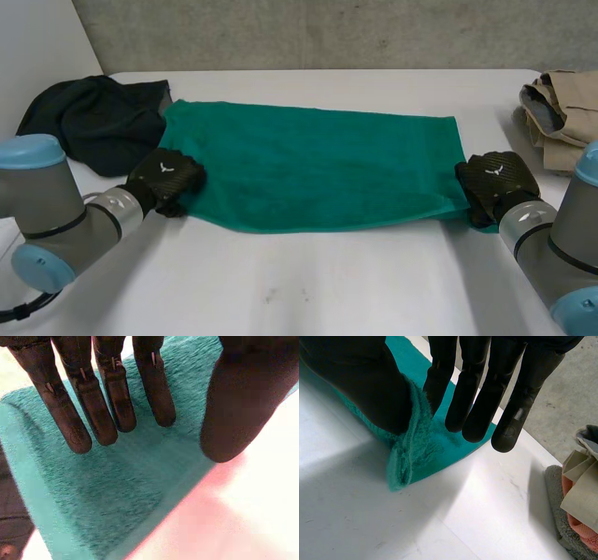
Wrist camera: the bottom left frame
Which is nearer to the camera, would you say: pixel column 2, row 365 or pixel column 121, row 414?
Pixel column 121, row 414
Say the depth of pixel column 14, row 513. Measure in millimetres. A rough figure will do.
Approx. 153 millimetres
If I'm looking through this camera, how far away is pixel column 14, row 413? Measure in millimetres. A rough figure will do.
Approx. 181 millimetres
Give the depth of pixel column 22, row 496 relative to the camera. Measure in millimetres. A rough figure will do.
Approx. 163 millimetres
Depth of pixel column 10, row 524 from the viewer? Measure in millimetres. A rough figure will do.
Approx. 148 millimetres
From the camera's point of view, is pixel column 40, row 494 more than 300 millimetres away? Write 1 for yes and 0 for no.
0
